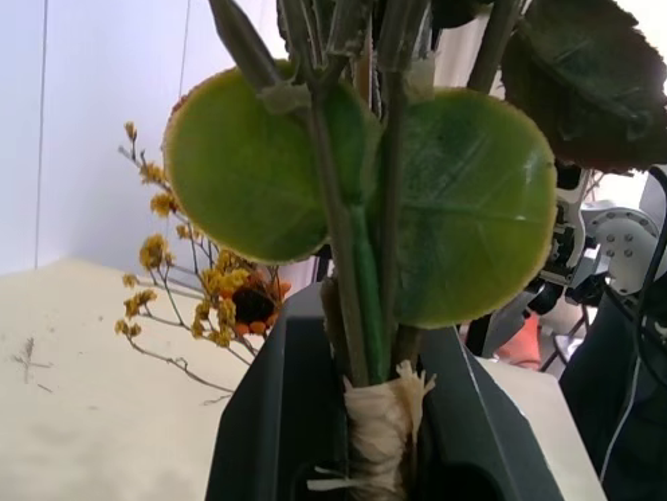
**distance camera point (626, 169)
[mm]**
~97 millimetres

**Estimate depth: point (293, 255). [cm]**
~7.0 centimetres

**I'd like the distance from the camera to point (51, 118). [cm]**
~77.3 centimetres

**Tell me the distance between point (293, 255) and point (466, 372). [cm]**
~2.7 centimetres

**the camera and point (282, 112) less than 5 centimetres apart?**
No

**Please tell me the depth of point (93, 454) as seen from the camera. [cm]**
~39.5 centimetres

